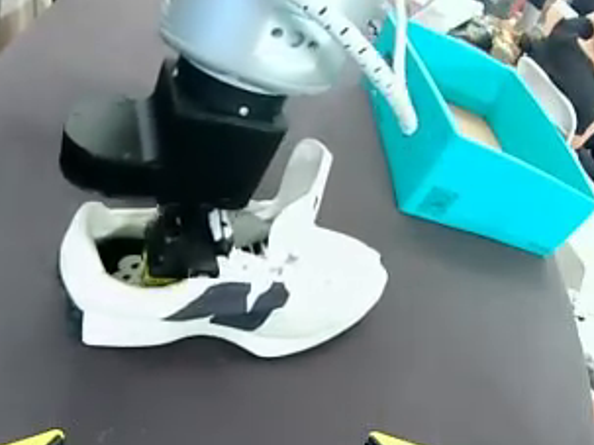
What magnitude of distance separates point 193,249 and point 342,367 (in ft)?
0.690

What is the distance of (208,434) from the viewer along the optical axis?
0.293 metres

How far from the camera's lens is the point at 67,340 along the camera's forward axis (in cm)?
30.1

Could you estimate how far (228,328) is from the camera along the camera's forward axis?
0.327 m

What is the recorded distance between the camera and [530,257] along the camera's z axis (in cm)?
58.3

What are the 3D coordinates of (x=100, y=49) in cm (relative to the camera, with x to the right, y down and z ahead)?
(-30.8, -30.3, 59.4)

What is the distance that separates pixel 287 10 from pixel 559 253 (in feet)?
2.231

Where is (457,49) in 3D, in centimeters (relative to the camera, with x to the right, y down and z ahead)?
(32.2, -34.0, 71.5)

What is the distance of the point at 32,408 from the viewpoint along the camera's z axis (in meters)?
0.254

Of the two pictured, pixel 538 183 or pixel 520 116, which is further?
pixel 520 116

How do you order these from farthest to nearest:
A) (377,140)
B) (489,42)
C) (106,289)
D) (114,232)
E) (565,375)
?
(489,42)
(377,140)
(565,375)
(114,232)
(106,289)

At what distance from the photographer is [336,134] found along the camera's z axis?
0.599 meters

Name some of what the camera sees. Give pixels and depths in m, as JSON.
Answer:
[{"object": "shoe", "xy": [238, 296], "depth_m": 0.301}]

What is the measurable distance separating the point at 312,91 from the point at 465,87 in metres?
0.717

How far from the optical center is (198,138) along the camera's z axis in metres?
0.198

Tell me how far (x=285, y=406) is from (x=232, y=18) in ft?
0.976

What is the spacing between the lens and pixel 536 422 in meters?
0.401

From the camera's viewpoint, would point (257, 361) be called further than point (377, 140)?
No
